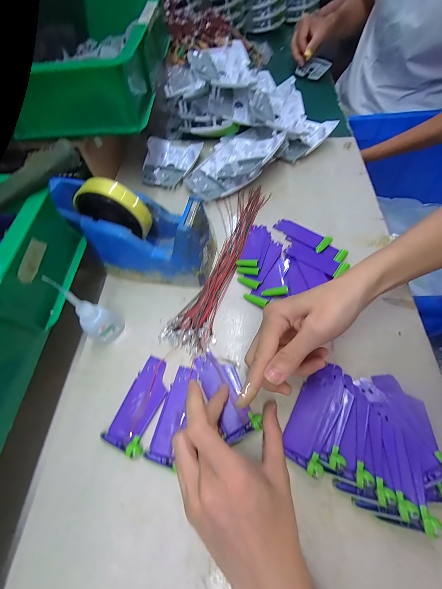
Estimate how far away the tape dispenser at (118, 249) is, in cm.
29.9
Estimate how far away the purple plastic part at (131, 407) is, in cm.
25.5
